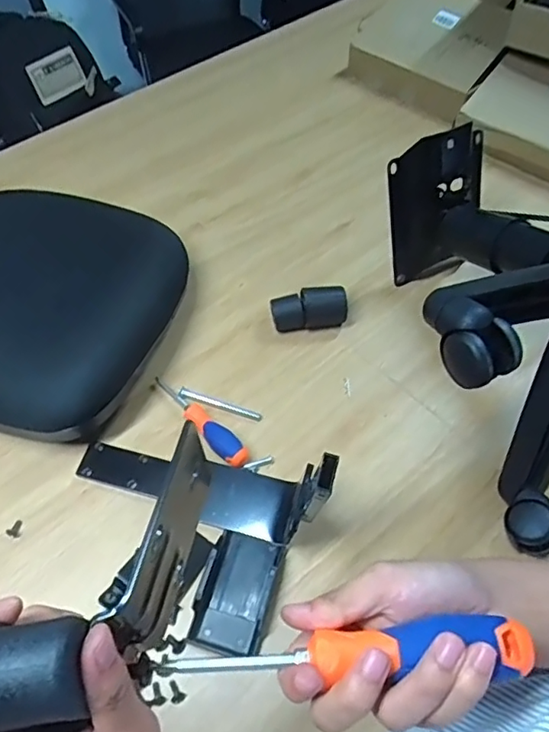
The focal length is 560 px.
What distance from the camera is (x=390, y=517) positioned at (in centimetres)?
68.5

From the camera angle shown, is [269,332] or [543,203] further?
[543,203]

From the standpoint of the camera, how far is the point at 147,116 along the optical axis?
155.7cm

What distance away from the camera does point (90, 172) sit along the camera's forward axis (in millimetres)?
1074

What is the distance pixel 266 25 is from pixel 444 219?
194.9 cm

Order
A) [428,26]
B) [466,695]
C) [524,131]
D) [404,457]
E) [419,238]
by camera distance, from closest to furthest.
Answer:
1. [466,695]
2. [404,457]
3. [419,238]
4. [524,131]
5. [428,26]

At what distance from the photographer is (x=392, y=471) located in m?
0.716

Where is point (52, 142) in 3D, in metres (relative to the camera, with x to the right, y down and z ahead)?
(-0.427, -0.429, 1.066)

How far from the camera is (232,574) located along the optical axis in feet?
2.115

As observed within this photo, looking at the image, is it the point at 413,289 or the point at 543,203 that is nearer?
the point at 413,289

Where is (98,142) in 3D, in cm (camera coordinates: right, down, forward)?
(-33.8, -43.0, 106.8)

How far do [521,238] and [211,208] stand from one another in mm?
558

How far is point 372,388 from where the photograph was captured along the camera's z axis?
79.3 cm

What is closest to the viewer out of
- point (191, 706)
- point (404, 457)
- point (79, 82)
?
point (191, 706)

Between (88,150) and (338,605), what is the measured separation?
1029 mm

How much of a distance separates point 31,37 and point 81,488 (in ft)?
3.597

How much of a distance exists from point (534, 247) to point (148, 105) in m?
1.196

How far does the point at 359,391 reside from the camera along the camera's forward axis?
0.790m

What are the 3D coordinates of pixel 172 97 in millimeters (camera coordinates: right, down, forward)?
(-277, -726, 1502)

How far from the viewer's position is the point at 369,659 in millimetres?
257

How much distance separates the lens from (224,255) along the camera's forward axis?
977 mm

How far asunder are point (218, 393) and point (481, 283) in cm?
43.0

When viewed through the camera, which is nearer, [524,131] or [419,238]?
[419,238]
